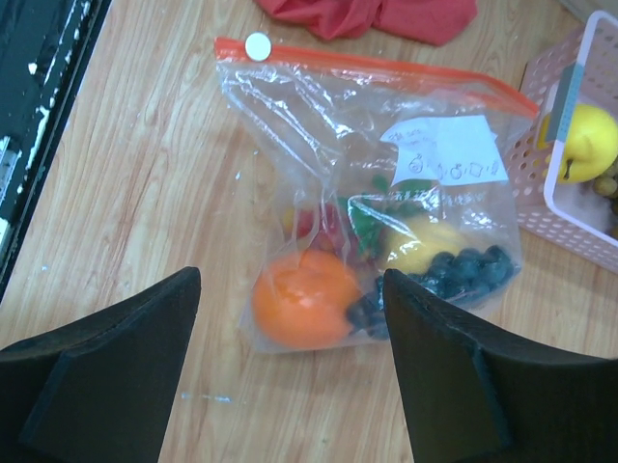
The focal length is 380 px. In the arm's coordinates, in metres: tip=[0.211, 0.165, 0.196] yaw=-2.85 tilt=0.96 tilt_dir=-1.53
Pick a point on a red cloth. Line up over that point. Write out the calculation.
Red cloth: pixel (430, 21)
Going straight down, the gripper lands at: (226, 261)
Gap right in the picture ~ 0.195 m
Gap up in the picture ~ 0.238 m
Picture right, in the arm's axes = (cos(yaw), sin(yaw)) = (cos(-2.85), sin(-2.85)) = (-0.958, -0.287)
Picture up, in the arm's axes = (-sin(yaw), cos(yaw)) = (0.287, -0.958)
Move = gap right * picture right + gap up * picture up = 0.195 * (-0.958, -0.287) + 0.238 * (0.287, -0.958) = (-0.119, -0.284) m
New position = tip + move = (0.211, 0.165) + (-0.119, -0.284) = (0.092, -0.119) m
Distance to move = sqrt((-0.119)**2 + (-0.284)**2) = 0.308 m
Lined up already (within 0.02 m)? 0.308 >= 0.02, so no
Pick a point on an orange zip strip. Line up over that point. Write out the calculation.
Orange zip strip: pixel (384, 71)
Going straight down, the gripper lands at: (226, 261)
Gap right in the picture ~ 0.087 m
Gap up in the picture ~ 0.129 m
Picture right, in the arm's axes = (cos(yaw), sin(yaw)) = (cos(-2.85), sin(-2.85)) = (-0.958, -0.287)
Picture up, in the arm's axes = (-sin(yaw), cos(yaw)) = (0.287, -0.958)
Move = gap right * picture right + gap up * picture up = 0.087 * (-0.958, -0.287) + 0.129 * (0.287, -0.958) = (-0.046, -0.149) m
New position = tip + move = (0.211, 0.165) + (-0.046, -0.149) = (0.165, 0.016) m
Distance to move = sqrt((-0.046)**2 + (-0.149)**2) = 0.156 m
Lined up already (within 0.02 m)? 0.156 >= 0.02, so no
